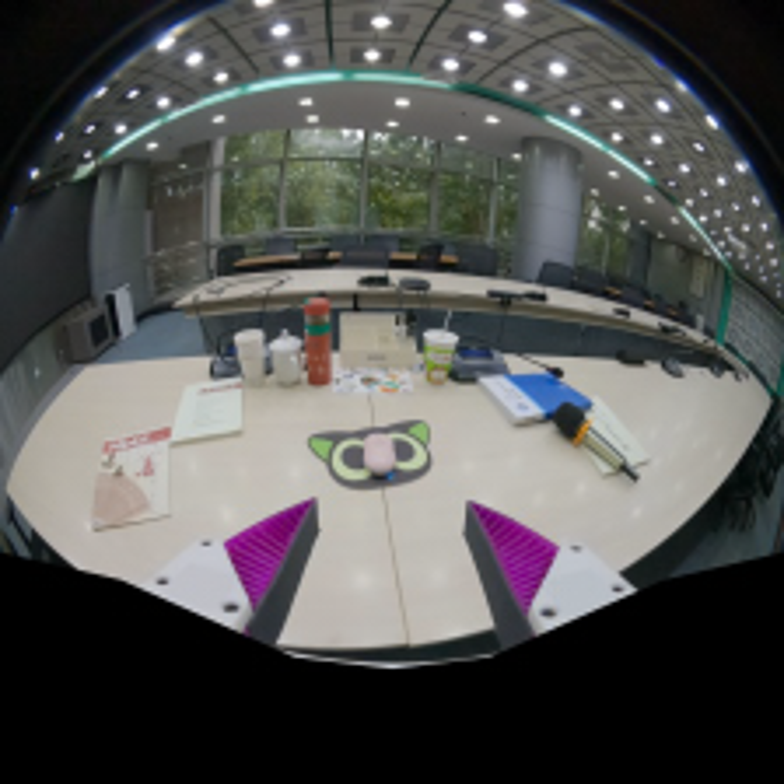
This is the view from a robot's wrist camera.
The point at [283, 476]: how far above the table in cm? 0.0
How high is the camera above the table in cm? 40.3
